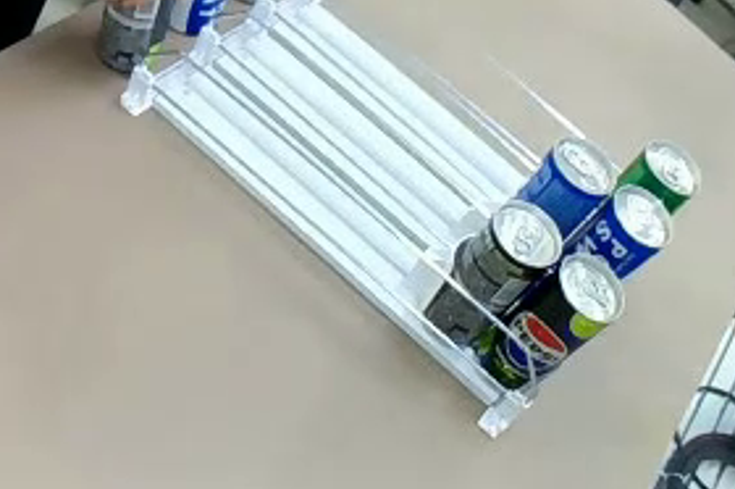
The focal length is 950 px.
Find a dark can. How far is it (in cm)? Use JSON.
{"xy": [513, 251], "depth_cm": 60.2}
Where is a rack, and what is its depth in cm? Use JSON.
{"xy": [374, 159], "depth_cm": 76.7}
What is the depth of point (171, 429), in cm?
59.3
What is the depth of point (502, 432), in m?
0.68
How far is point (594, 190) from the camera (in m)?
0.63
